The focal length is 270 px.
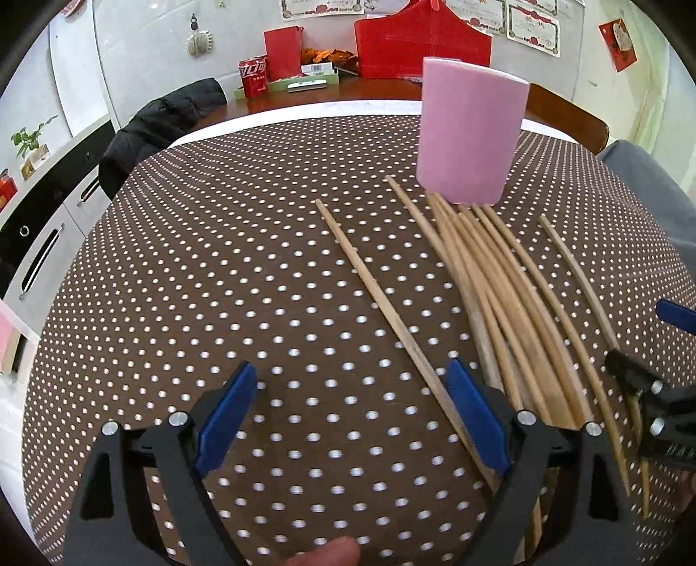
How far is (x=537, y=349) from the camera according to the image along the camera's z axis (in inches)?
4.40

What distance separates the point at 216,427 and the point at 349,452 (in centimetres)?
5.6

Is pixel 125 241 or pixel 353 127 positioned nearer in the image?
pixel 125 241

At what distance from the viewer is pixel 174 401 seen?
0.110 metres

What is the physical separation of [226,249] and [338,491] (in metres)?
0.162

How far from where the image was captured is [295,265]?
0.160 m

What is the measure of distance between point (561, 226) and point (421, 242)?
141 mm

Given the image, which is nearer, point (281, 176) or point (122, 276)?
point (122, 276)

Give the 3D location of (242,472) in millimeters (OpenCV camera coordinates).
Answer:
(-47, 80, 92)

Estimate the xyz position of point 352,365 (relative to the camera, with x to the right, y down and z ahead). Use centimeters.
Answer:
(0.1, 3.5, 12.2)

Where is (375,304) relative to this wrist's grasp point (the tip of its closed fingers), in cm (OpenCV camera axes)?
(1.4, -2.8, 1.2)

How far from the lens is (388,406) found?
0.361ft

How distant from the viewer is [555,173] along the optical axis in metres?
0.235

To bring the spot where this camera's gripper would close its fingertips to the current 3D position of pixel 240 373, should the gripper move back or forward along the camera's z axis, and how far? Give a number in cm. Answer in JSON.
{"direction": "back", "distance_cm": 3.2}

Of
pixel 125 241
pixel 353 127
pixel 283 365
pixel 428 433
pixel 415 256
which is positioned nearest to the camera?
pixel 428 433

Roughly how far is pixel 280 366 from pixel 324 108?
1.292ft

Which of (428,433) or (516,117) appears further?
(516,117)

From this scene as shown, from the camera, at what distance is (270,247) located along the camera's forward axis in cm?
16.9

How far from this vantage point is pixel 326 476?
9.2cm

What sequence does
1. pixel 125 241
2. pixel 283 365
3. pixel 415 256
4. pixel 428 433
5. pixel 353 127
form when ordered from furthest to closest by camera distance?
pixel 353 127
pixel 125 241
pixel 415 256
pixel 283 365
pixel 428 433

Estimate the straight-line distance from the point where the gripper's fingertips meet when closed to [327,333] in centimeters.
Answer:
1.8

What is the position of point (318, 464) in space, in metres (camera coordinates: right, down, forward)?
(-0.013, 0.073, 0.095)

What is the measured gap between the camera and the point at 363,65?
1.877ft

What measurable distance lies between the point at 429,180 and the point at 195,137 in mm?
398

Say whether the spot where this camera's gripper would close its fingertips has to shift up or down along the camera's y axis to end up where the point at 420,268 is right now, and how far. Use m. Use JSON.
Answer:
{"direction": "up", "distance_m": 0.048}

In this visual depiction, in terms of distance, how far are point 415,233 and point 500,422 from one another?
0.132 metres

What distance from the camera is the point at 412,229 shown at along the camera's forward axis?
0.174 metres
